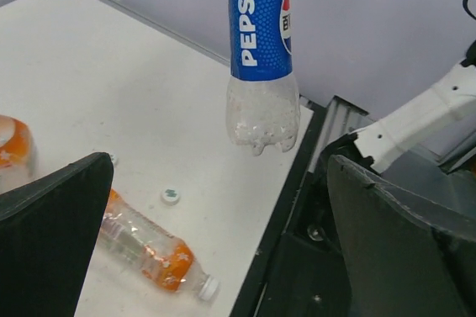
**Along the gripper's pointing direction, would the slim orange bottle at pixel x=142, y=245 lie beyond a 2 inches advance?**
Yes.

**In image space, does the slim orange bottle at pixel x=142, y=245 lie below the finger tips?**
Yes.

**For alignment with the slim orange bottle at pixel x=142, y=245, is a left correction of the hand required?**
Yes.

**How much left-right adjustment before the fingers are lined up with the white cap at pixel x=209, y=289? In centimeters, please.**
Close to 2.3 centimeters left.

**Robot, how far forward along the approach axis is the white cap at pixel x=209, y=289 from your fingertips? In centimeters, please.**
Still 4.6 centimeters.

